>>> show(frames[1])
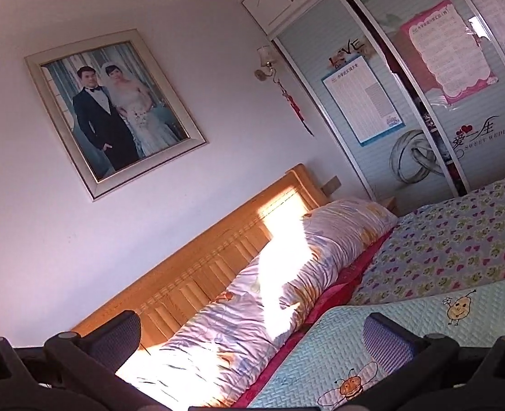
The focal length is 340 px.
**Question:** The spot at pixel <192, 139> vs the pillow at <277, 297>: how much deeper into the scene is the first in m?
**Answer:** 0.69

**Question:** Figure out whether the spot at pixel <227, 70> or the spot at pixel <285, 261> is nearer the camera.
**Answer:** spot at pixel <285, 261>

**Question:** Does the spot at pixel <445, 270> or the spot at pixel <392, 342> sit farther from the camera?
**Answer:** spot at pixel <445, 270>

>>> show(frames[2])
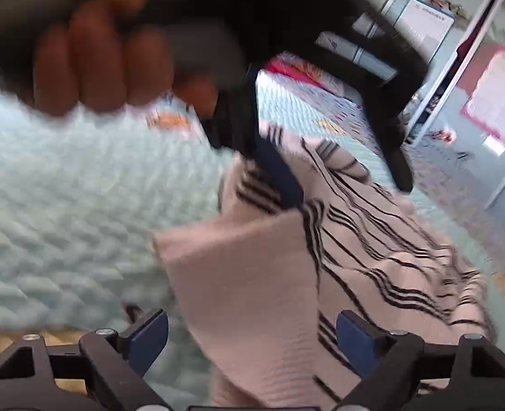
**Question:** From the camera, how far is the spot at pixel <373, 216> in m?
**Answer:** 0.48

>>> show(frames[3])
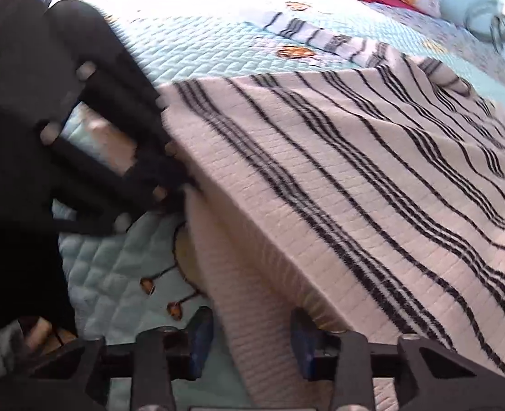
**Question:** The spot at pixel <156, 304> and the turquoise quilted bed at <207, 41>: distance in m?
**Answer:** 0.42

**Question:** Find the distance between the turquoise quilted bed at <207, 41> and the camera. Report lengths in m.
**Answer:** 0.46

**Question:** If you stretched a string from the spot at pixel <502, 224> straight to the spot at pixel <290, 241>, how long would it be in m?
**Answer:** 0.20

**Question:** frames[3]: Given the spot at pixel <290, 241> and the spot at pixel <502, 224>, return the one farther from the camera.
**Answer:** spot at pixel <502, 224>

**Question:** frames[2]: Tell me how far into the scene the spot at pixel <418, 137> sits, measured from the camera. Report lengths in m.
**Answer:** 2.26

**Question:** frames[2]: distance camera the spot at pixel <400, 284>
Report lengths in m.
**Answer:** 0.30

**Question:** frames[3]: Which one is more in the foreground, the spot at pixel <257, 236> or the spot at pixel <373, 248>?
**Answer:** spot at pixel <257, 236>

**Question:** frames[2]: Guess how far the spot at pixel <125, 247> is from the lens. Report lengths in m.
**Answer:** 0.22

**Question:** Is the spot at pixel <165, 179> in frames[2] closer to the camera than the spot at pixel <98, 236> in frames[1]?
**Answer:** Yes.

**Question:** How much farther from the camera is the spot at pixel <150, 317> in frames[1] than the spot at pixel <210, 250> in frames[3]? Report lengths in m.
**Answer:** 1.13

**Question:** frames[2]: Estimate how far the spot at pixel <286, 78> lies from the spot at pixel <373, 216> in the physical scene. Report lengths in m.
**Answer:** 1.07

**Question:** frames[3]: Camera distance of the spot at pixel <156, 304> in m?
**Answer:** 0.17

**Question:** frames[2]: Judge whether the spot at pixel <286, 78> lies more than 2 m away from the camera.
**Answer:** No.

